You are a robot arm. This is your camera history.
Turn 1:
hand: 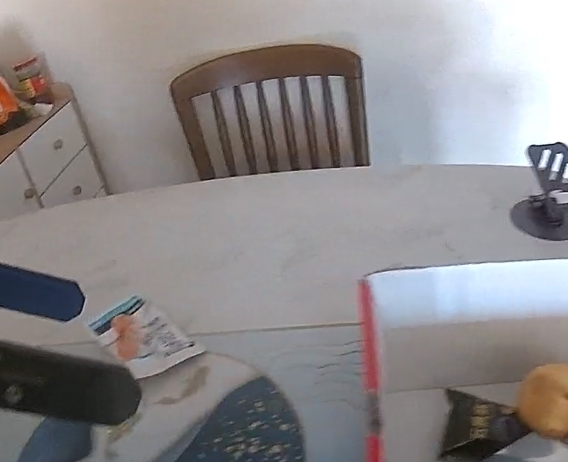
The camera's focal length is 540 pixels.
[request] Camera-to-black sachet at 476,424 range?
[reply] about 30.8 cm
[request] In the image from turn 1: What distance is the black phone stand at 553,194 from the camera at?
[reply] about 49.0 cm
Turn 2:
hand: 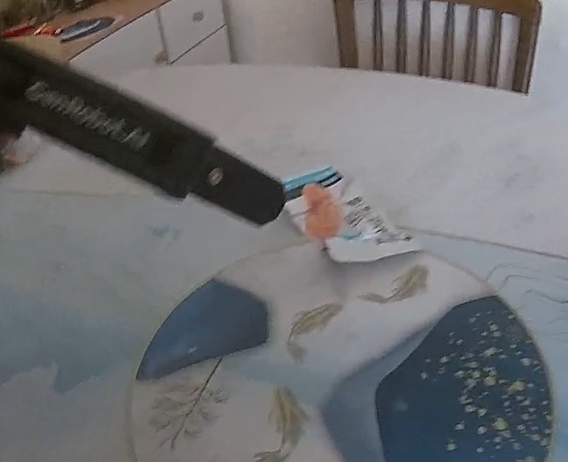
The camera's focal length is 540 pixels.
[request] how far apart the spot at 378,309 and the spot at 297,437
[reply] about 10.4 cm
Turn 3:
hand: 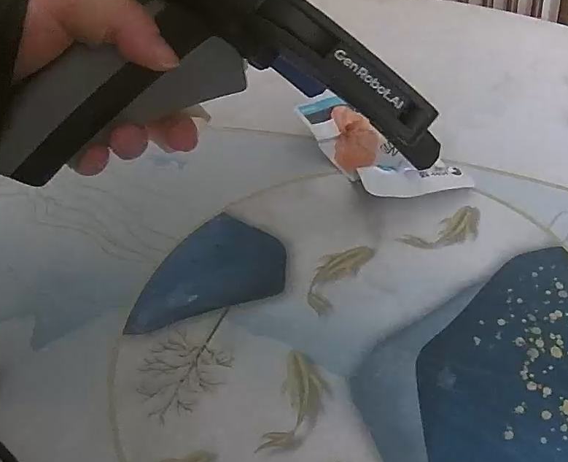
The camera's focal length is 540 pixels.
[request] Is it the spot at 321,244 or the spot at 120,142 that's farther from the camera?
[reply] the spot at 321,244
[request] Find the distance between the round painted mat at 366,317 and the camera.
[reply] about 25.0 cm
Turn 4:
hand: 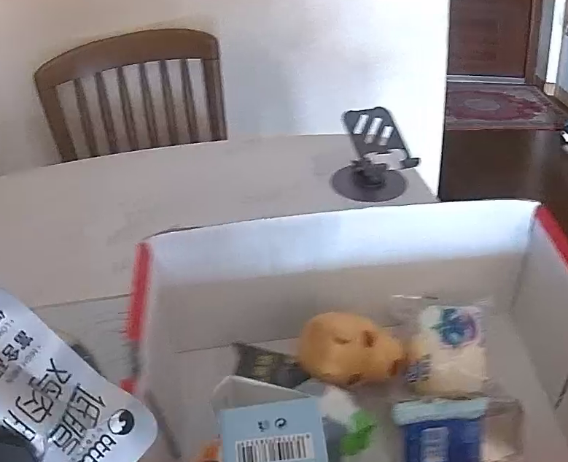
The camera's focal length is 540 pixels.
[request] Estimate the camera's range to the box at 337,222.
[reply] about 36.0 cm
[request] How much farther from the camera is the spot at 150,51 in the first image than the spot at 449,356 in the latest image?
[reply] 94.5 cm
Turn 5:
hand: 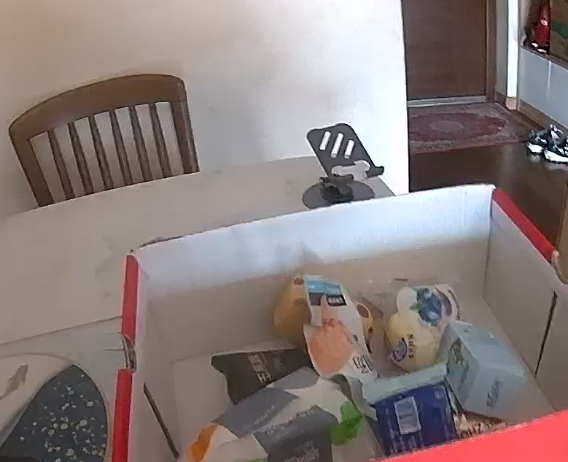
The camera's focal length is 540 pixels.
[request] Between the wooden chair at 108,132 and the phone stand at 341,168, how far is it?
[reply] about 90.9 cm
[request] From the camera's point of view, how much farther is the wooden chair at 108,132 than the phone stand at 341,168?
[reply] about 73.5 cm
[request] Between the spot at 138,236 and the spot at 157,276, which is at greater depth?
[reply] the spot at 138,236
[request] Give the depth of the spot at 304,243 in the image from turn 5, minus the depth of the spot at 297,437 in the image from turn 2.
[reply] 12.7 cm
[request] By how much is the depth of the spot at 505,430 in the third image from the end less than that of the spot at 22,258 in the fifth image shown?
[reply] 42.2 cm
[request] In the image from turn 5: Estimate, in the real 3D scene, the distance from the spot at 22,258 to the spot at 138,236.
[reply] about 15.6 cm
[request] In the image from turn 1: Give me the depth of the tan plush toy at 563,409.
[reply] about 27.3 cm
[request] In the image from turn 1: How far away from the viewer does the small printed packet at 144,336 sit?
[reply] about 46.7 cm
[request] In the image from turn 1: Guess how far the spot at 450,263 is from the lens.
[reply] about 50.4 cm
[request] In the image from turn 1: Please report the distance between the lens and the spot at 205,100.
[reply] about 130.3 cm
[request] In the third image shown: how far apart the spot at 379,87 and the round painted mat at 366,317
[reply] about 10.5 cm
